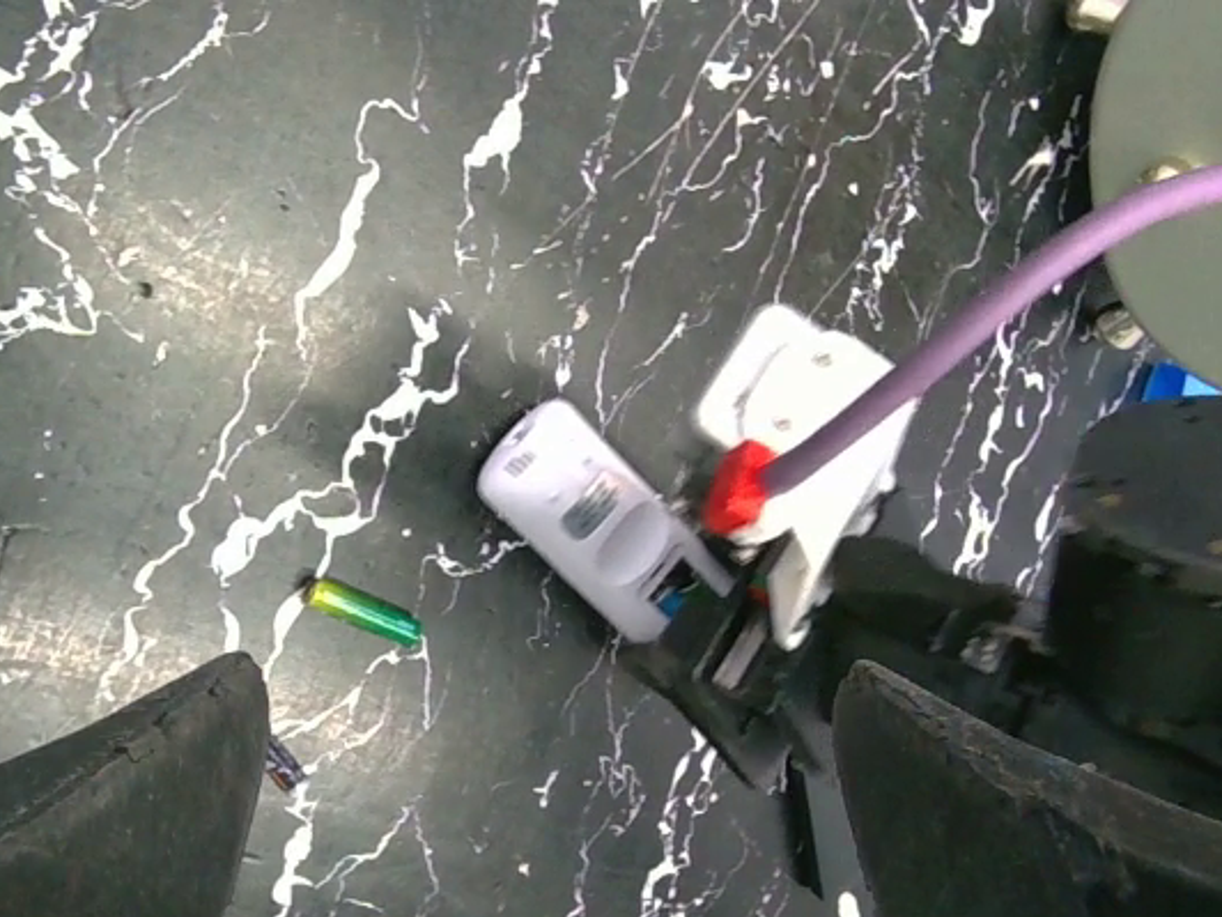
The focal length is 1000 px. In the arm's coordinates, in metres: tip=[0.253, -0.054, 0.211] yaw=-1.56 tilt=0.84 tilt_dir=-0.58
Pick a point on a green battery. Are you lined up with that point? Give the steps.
Green battery: at (334, 598)
Where the gripper would land if it went straight down: (224, 502)
Error right in the image ≈ 0.032 m
Error up in the image ≈ -0.033 m
Image right, in the arm's axes = (cos(yaw), sin(yaw)) = (cos(-1.56), sin(-1.56)) = (0.011, -1.000)
Image up, in the arm's axes = (-sin(yaw), cos(yaw)) = (1.000, 0.011)
Move = error right × image right + error up × image up = 0.032 × (0.011, -1.000) + (-0.033) × (1.000, 0.011) = (-0.033, -0.032) m
Goal = tip + move = (0.253, -0.054) + (-0.033, -0.032) = (0.220, -0.086) m
Length of the move = √((-0.033)² + (-0.032)²) = 0.046 m
Lined up (within 0.02 m)? 0.046 ≥ 0.02, so no
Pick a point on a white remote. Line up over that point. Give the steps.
White remote: at (563, 488)
Where the gripper would land if it went straight down: (224, 502)
Error right in the image ≈ 0.110 m
Error up in the image ≈ 0.000 m
Image right, in the arm's axes = (cos(yaw), sin(yaw)) = (cos(-1.56), sin(-1.56)) = (0.011, -1.000)
Image up, in the arm's axes = (-sin(yaw), cos(yaw)) = (1.000, 0.011)
Move = error right × image right + error up × image up = 0.110 × (0.011, -1.000) + 0.000 × (1.000, 0.011) = (0.001, -0.110) m
Goal = tip + move = (0.253, -0.054) + (0.001, -0.110) = (0.254, -0.164) m
Length of the move = √(0.001² + (-0.110)²) = 0.110 m
Lined up to begin with (within 0.02 m)? 0.110 ≥ 0.02, so no
